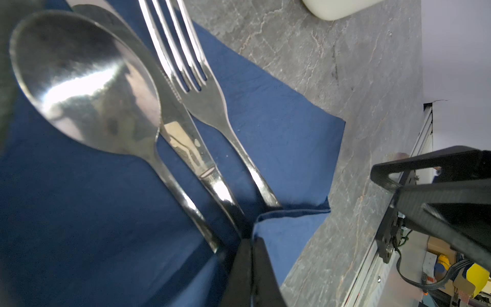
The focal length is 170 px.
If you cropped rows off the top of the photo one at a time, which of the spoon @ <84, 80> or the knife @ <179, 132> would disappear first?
the spoon

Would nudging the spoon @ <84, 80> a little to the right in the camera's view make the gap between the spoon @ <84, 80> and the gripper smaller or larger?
smaller

